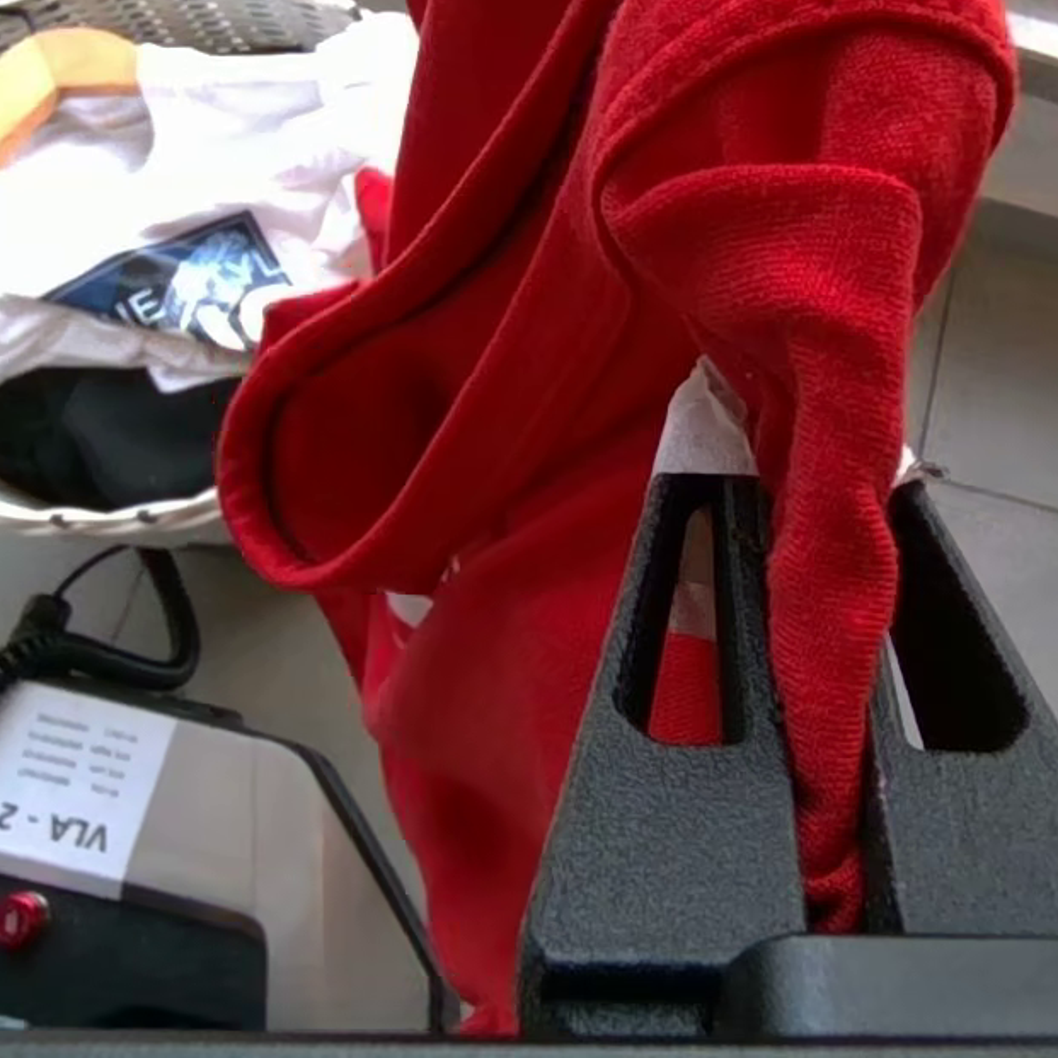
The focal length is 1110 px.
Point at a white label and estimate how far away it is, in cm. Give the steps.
Location: (45, 813)
Edge pixels: (32, 877), (79, 694)
Apparent size = √((79 - 32)² + (877 - 694)²) = 189 px
Physical size ≈ 10.0 cm
Distance = focal length × physical size / apparent size = 1110 × 10.0 / 189 = 58.7 cm
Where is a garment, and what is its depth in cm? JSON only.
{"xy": [99, 259], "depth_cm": 60.2}
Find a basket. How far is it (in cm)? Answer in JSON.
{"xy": [220, 7], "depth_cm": 69.6}
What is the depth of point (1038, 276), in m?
1.051
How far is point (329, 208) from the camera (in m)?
0.637
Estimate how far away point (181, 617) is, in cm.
84.9
